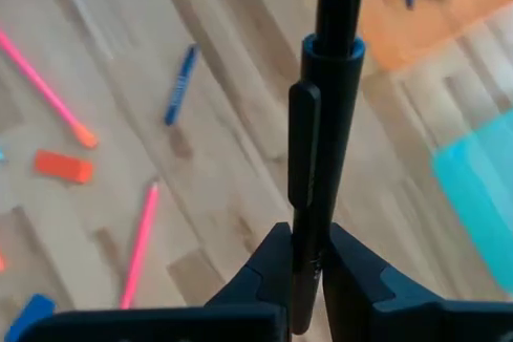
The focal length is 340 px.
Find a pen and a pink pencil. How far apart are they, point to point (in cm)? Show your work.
Pen: at (192, 51), depth ≈ 35.5 cm
Pink pencil: at (152, 194), depth ≈ 33.3 cm
Gap in the image plane ≈ 15.2 cm
Depth gap = 35.5 - 33.3 = 2.2 cm
Total distance = √(gap in the image plane² + depth gap²) = √(15.2² + 2.2²) = 15.4 cm
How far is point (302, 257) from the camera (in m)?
0.10
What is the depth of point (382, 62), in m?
0.38
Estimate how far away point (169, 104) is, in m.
0.35
